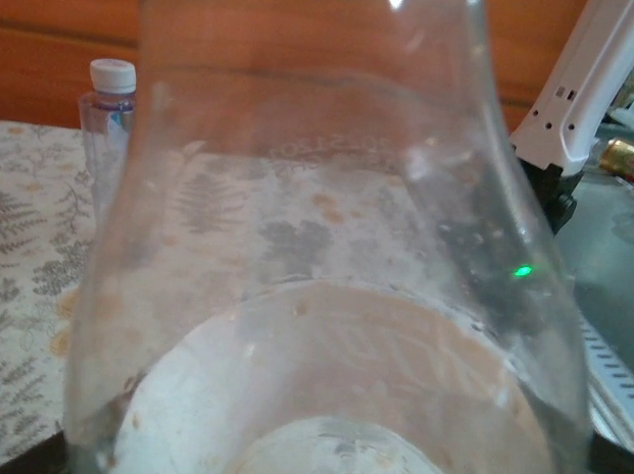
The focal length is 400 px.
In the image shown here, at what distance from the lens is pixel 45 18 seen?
1.843ft

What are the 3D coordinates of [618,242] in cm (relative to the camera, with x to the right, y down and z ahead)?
(48.6, 0.8, 63.7)

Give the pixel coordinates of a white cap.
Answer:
(112, 74)

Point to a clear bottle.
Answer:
(326, 331)

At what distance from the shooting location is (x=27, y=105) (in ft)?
2.044

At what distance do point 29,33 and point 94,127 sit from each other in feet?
1.301

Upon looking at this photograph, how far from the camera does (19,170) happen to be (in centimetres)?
48.8

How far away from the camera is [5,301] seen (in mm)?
331

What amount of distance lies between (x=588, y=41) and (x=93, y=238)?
0.497 metres

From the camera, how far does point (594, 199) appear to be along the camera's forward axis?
2.507 ft

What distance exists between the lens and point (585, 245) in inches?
23.79

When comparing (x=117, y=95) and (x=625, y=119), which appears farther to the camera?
(x=625, y=119)

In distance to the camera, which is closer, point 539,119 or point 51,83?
point 539,119

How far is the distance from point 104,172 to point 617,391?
20.26 inches

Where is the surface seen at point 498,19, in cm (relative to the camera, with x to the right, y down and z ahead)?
(27.3, -32.7, 59.5)

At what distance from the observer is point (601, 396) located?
1.200ft

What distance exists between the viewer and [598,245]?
0.613 metres

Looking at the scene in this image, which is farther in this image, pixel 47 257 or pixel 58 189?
pixel 58 189

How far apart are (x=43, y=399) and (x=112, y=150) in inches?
7.77
